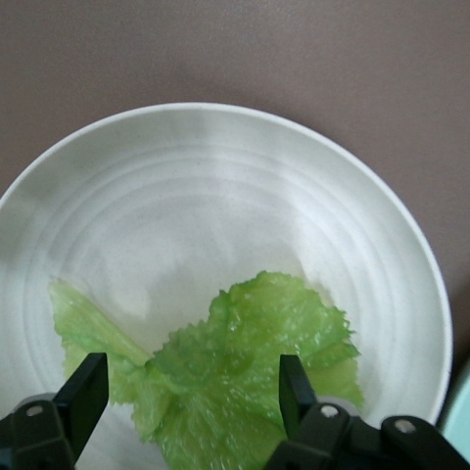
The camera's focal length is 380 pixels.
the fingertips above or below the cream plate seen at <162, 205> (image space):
below
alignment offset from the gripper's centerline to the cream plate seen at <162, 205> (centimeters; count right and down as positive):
[-1.6, -7.7]
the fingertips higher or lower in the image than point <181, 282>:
lower
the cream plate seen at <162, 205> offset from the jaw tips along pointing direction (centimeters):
2.6
